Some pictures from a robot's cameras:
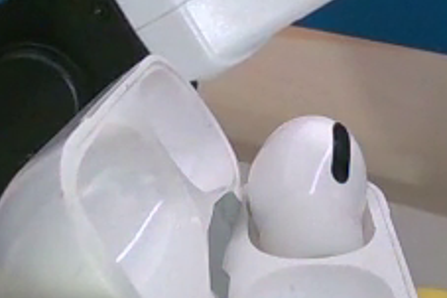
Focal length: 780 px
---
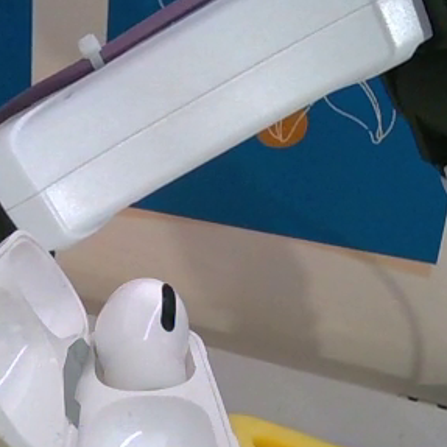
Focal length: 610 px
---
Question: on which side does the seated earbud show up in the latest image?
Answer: Left

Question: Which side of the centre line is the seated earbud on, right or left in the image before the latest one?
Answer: Right

